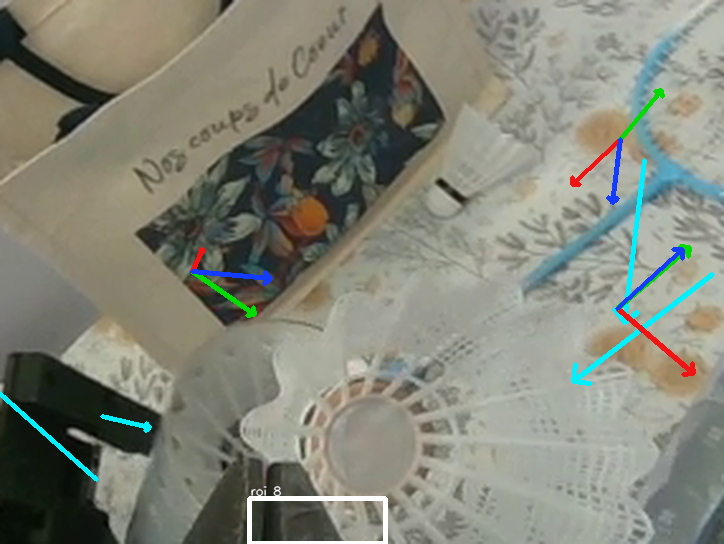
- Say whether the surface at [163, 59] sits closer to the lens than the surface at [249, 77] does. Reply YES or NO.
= NO
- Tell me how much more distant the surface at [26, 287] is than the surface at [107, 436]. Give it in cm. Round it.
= 44
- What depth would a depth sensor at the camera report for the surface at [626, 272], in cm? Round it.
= 66
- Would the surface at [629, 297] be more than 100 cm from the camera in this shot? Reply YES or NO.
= NO
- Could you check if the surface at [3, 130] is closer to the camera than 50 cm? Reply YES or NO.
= NO
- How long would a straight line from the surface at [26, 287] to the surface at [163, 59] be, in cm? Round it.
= 26
